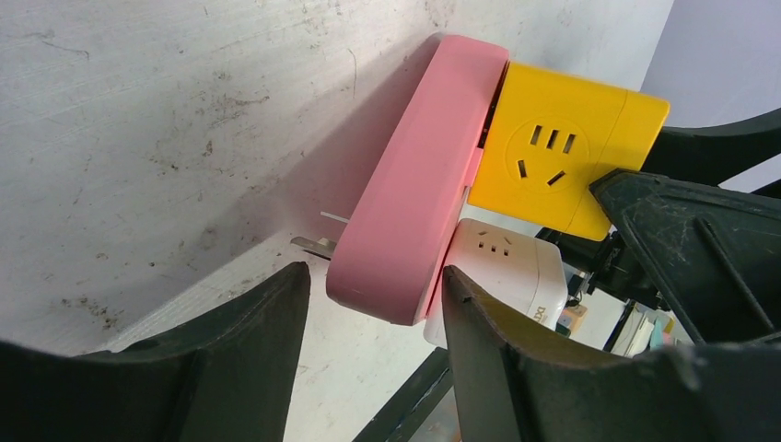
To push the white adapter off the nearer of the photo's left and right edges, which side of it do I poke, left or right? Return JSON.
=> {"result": "left"}
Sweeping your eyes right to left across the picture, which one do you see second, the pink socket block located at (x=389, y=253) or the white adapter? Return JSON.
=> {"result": "the pink socket block"}
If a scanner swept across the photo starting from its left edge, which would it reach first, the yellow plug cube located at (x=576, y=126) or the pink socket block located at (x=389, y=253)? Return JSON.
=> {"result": "the pink socket block"}
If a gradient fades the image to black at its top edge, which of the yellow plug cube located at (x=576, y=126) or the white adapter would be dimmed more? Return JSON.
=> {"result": "the yellow plug cube"}
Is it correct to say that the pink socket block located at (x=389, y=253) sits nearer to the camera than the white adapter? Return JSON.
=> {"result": "yes"}
